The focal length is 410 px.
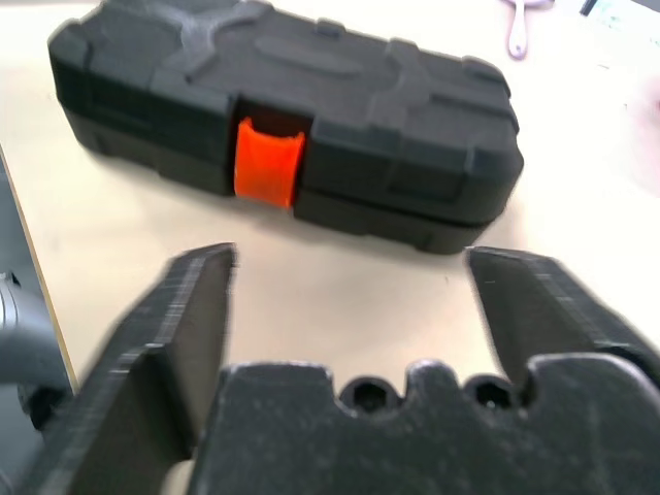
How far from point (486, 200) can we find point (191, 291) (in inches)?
6.12

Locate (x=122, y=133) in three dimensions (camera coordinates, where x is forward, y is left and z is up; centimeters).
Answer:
(19.3, 9.7, 5.4)

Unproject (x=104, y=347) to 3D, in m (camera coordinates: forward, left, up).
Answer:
(0.062, 0.034, -0.016)

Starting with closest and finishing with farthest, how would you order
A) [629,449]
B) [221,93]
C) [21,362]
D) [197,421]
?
[629,449] < [197,421] < [221,93] < [21,362]

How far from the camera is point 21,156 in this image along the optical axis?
0.214 m

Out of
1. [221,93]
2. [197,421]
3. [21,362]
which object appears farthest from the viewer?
[21,362]

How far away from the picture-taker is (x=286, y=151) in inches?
6.84

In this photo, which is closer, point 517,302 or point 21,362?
point 517,302

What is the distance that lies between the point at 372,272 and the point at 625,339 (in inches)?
5.57

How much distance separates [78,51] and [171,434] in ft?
0.611

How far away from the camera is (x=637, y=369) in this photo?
6.1 centimetres

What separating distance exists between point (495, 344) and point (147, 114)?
17.2 cm

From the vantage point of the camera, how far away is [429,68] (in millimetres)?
231

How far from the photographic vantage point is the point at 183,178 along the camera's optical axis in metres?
0.208

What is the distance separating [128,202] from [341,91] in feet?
0.393

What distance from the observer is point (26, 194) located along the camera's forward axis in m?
0.197

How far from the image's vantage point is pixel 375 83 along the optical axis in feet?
0.680

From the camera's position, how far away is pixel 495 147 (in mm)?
185

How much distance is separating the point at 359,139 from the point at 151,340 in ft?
0.443

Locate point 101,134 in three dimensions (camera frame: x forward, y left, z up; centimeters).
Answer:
(19.9, 11.1, 5.5)

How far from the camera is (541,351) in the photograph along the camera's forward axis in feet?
0.230

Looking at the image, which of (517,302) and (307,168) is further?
(307,168)

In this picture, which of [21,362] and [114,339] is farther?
[21,362]
